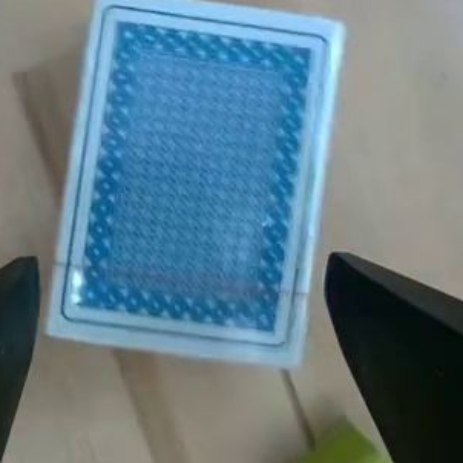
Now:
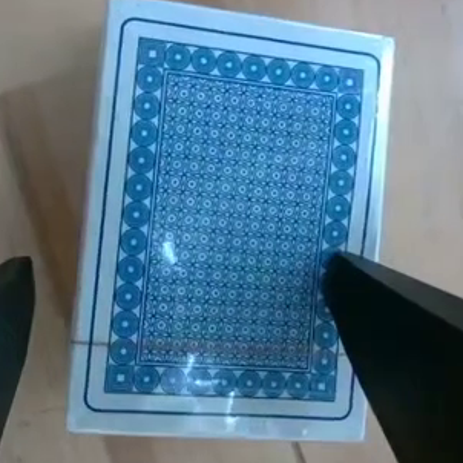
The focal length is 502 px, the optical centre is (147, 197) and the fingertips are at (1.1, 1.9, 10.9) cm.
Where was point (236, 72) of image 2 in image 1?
[199, 50]
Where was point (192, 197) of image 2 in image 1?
[157, 152]
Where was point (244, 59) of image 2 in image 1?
[206, 39]
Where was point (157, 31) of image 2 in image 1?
[132, 16]
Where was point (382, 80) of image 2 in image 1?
[328, 57]
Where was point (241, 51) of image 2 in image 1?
[204, 32]
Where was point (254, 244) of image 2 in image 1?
[209, 194]
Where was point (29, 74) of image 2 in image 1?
[43, 52]
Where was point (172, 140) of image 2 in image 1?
[142, 105]
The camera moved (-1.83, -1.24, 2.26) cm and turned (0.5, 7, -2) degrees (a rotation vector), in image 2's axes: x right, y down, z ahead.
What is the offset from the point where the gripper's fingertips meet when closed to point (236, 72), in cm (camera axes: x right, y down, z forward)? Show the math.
Same point in image 1: (199, 50)
Lens distortion: small
Corrected for the turn = (199, 50) rotated by (-0.5, -7, 2) degrees = (142, 56)
Shift in x = 142 - 236 = -94 px
Pixels from centre = 142 - 147 = -5 px
Depth = (focal length · move right - pixels from centre · move ahead) / shift = (502 · (-1.83) - (-5) · 2.26) / (-94) = (-918.66 - (-11.3)) / (-94) = -907.36 / (-94) = 9.7 cm
Right of the camera = (x - centre x) · depth / focal length = (236 - 147) · 9.7 / 502 = 1.7 cm
Down from the camera = (y - centre y) · depth / focal length = (72 - 197) · 9.7 / 502 = -2.4 cm
From the fingertips = (right, down, depth) - fingertips = (1.7, -2.4, 9.7) - (1.1, 1.9, 10.9) = (0.6, -4.3, -1.2) cm
Between the fingers? no
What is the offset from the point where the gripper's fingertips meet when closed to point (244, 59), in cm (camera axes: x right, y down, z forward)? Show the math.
Same point in image 1: (206, 39)
Lens distortion: small
Corrected for the turn = (206, 39) rotated by (-0.5, -7, 2) degrees = (150, 46)
Shift in x = 150 - 244 = -94 px
Pixels from centre = 150 - 147 = 3 px
Depth = (focal length · move right - pixels from centre · move ahead) / shift = (502 · (-1.83) - 3 · 2.26) / (-94) = (-918.66 - 6.78) / (-94) = -925.44 / (-94) = 9.8 cm
Right of the camera = (x - centre x) · depth / focal length = (244 - 147) · 9.8 / 502 = 1.9 cm
Down from the camera = (y - centre y) · depth / focal length = (59 - 197) · 9.8 / 502 = -2.7 cm
From the fingertips = (right, down, depth) - fingertips = (1.9, -2.7, 9.8) - (1.1, 1.9, 10.9) = (0.8, -4.6, -1.1) cm
Between the fingers? no
